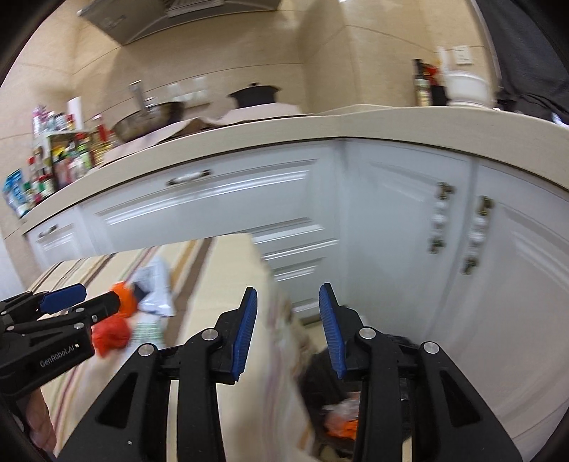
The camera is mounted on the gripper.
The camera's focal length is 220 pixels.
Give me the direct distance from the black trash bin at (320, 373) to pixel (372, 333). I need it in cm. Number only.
40.2

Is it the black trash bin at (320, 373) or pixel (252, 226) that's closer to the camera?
black trash bin at (320, 373)

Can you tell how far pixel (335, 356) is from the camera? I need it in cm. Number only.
7.5

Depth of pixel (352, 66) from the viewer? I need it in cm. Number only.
52.4

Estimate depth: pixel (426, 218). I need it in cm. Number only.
33.0

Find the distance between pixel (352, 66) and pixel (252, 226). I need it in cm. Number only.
61.8

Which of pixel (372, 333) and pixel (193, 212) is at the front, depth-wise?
pixel (372, 333)

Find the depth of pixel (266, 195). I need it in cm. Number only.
57.1

